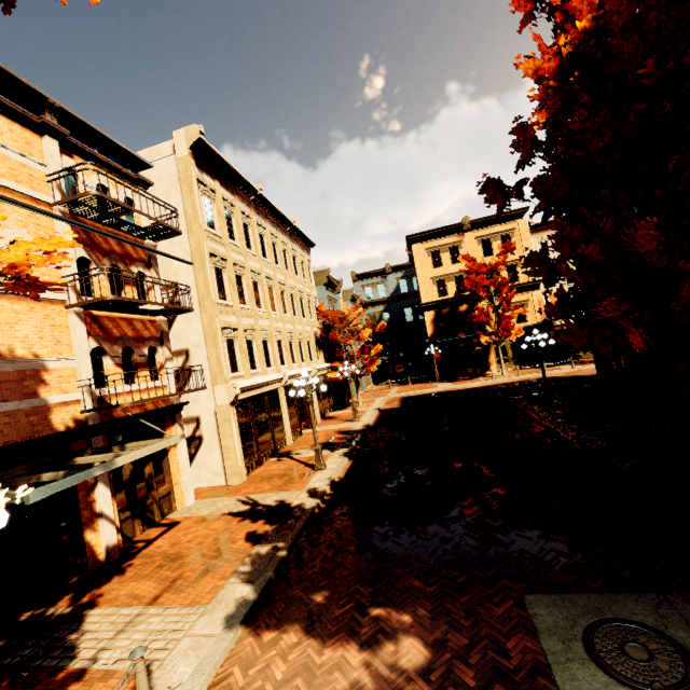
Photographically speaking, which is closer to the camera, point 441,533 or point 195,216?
point 441,533

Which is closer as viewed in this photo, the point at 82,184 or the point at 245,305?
the point at 82,184

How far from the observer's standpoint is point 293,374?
761 inches

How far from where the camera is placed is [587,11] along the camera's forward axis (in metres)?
6.39

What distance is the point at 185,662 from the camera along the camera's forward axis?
197 inches

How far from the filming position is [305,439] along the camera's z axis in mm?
18547

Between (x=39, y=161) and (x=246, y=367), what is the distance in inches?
352

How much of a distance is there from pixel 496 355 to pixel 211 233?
28745 mm

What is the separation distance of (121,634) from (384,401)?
22.5 metres

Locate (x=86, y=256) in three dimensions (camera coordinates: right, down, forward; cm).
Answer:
(-712, -245, 952)

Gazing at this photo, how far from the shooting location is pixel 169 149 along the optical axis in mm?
13773

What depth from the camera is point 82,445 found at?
335 inches

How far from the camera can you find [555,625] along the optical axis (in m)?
4.70

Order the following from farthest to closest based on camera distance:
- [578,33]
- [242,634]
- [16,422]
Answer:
1. [16,422]
2. [578,33]
3. [242,634]

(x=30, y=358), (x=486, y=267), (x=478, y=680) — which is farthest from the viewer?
(x=486, y=267)

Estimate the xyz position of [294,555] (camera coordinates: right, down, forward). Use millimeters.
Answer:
(-1102, 4635, 7586)

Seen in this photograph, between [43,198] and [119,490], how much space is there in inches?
307

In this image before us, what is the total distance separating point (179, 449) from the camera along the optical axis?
11492mm

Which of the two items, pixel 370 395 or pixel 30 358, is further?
pixel 370 395

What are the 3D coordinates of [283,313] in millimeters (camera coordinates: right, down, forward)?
(-3577, -1835, 19906)

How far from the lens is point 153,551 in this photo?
8.70 m

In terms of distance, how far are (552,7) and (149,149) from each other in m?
14.1

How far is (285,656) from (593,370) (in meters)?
28.0
